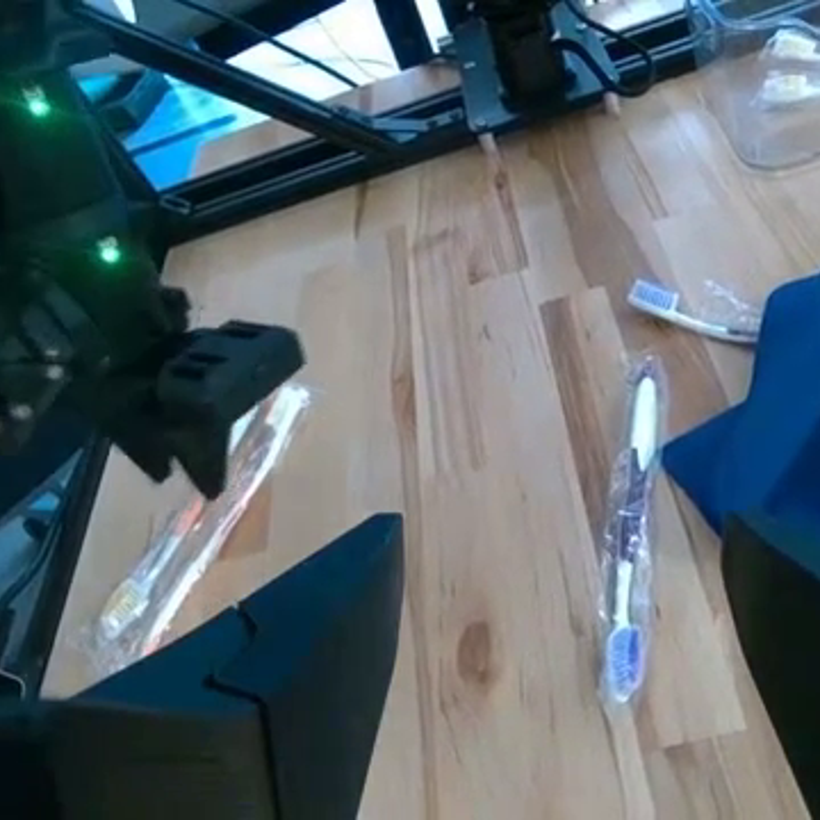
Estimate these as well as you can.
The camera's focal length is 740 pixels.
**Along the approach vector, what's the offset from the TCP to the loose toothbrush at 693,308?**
34.1 cm

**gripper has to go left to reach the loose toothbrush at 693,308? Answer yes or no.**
no

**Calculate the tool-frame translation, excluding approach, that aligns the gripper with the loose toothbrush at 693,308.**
right by 10.1 cm / down by 4.3 cm

